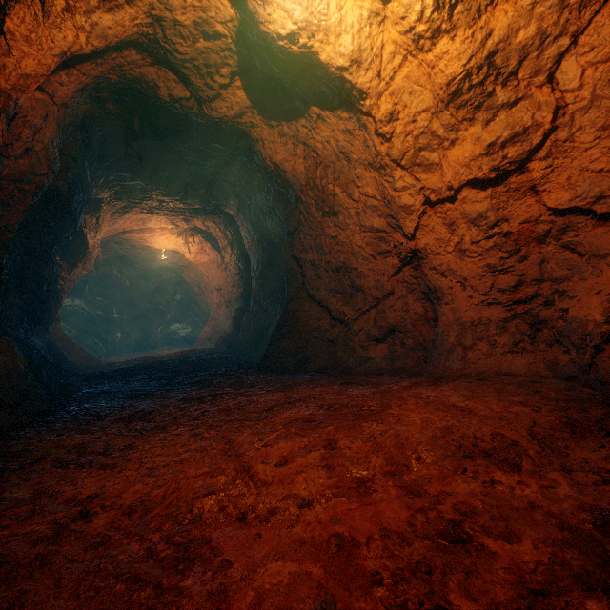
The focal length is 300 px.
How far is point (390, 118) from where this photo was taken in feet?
12.4

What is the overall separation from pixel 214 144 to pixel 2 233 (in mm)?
4305

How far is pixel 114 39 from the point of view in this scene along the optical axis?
11.8 ft

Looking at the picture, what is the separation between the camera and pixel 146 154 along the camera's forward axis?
6.91 m

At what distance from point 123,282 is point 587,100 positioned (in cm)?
1737

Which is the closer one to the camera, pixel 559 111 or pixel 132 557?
pixel 132 557

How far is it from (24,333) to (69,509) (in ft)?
19.0

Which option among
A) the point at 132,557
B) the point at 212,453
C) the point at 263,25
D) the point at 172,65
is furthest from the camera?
the point at 172,65

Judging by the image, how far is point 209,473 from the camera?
1.98 meters

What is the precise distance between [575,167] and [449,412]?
8.68 feet

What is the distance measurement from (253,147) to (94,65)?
283 cm

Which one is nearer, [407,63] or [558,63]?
[558,63]

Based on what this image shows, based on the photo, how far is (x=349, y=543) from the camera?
4.20 ft

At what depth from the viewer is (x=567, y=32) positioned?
2.65m

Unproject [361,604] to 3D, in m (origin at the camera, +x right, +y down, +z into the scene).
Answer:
(0.19, 1.01, 1.03)

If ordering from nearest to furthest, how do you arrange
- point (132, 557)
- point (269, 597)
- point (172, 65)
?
1. point (269, 597)
2. point (132, 557)
3. point (172, 65)

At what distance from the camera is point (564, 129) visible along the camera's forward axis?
2885 millimetres

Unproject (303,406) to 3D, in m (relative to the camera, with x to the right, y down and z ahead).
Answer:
(-0.01, 1.01, 3.05)

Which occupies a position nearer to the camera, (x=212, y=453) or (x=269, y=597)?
(x=269, y=597)

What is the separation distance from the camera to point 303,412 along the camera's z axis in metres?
2.87

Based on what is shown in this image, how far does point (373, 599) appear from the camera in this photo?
3.48 feet

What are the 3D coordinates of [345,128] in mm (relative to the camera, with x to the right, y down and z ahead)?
(608, -2654, 4578)

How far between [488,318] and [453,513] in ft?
8.83
